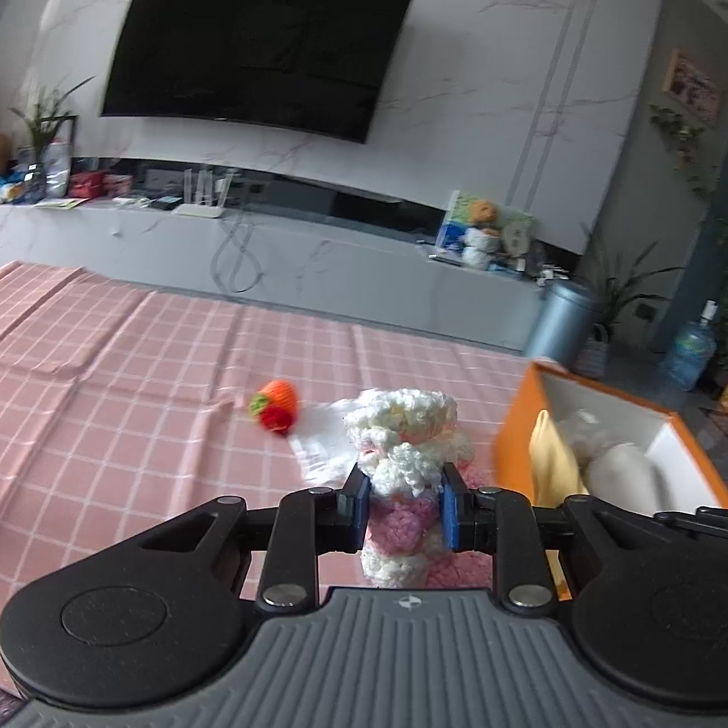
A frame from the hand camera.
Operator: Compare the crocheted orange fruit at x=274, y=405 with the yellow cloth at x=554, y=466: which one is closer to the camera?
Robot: The closer one is the yellow cloth.
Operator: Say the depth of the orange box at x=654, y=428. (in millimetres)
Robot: Roughly 467 millimetres from the viewpoint.
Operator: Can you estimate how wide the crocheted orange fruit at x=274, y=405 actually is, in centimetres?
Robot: The crocheted orange fruit at x=274, y=405: about 4.7 centimetres.
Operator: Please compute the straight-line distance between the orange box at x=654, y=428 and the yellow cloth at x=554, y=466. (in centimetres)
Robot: Around 37.8 centimetres, point to point.
